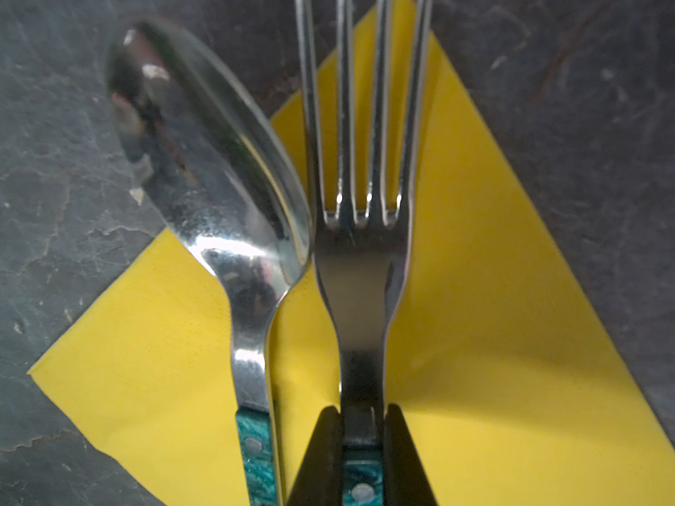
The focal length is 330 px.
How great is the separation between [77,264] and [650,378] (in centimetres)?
17.5

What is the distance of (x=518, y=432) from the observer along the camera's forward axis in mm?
94

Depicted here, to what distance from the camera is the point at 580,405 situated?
0.085m

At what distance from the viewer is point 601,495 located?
95 mm

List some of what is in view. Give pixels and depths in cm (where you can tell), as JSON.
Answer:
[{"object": "fork", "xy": [362, 267], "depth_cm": 7.9}, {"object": "spoon", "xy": [208, 156]}]

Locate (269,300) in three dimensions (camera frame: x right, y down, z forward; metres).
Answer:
(-0.017, 0.011, 0.087)

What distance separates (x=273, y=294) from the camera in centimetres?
8.6

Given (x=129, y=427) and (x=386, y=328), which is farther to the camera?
(x=129, y=427)

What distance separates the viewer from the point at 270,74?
0.075 metres

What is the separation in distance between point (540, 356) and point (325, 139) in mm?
76

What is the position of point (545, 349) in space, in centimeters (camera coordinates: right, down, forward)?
(5.4, 2.3, 8.1)

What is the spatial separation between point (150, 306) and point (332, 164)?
0.081m

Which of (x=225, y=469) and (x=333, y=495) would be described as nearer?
(x=333, y=495)

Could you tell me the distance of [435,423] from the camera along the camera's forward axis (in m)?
0.101

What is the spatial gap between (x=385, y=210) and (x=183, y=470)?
146 mm

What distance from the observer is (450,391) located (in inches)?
3.73

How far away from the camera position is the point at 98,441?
160 mm

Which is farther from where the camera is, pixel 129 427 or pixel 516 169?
pixel 129 427
